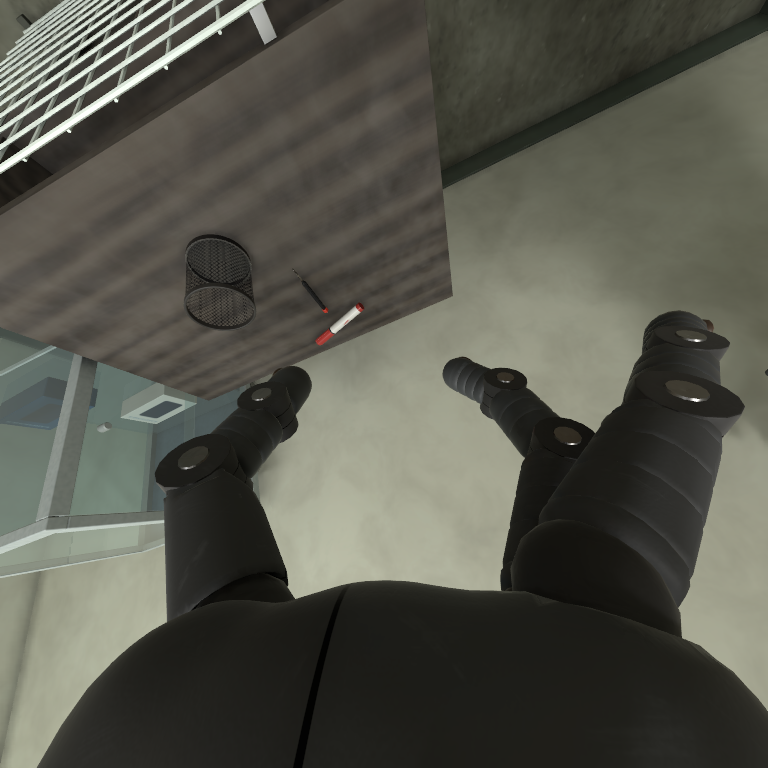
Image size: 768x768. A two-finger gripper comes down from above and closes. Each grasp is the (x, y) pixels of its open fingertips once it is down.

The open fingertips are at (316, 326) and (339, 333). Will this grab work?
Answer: Yes

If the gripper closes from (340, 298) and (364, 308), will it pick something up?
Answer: No

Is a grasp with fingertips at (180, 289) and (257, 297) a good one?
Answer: Yes

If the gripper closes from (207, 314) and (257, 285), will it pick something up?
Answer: Yes

